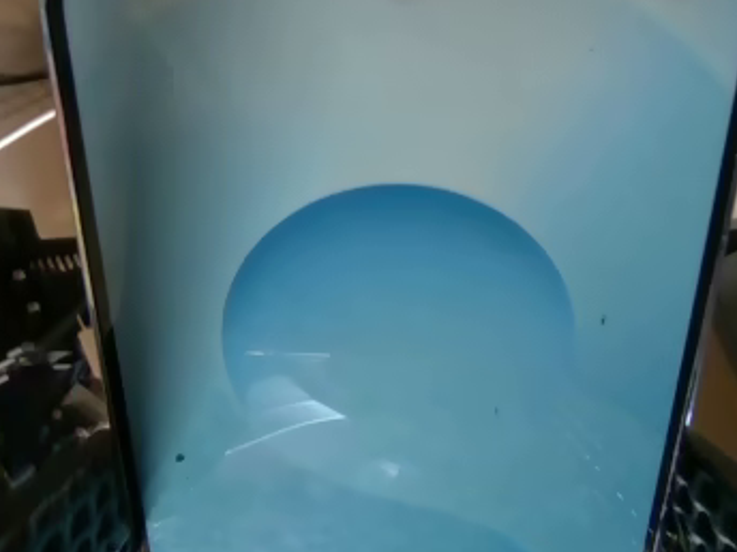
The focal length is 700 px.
TCP lateral offset to the phone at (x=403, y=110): 0.3 centimeters to the right
the phone z-depth: 6.9 centimeters
